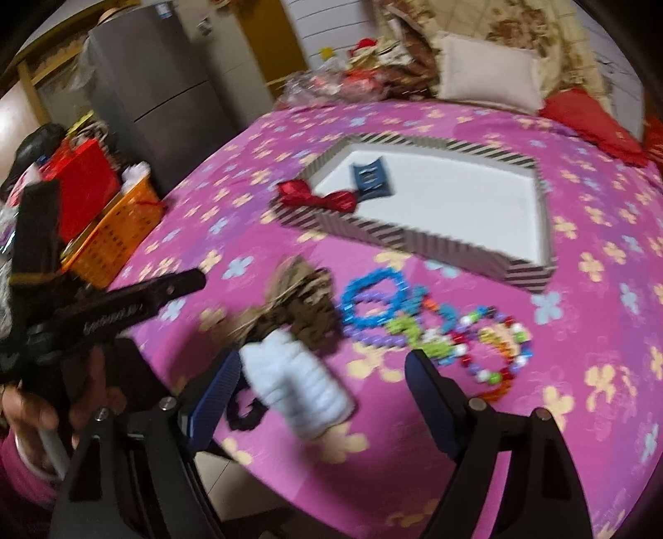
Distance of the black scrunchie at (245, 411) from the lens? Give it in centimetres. 19.3
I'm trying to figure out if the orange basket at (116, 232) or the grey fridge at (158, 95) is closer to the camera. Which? orange basket
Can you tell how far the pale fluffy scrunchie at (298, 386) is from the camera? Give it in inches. 6.2
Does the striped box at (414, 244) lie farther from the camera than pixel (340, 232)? No.
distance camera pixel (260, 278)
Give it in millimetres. 290
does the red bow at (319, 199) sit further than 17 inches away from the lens No.
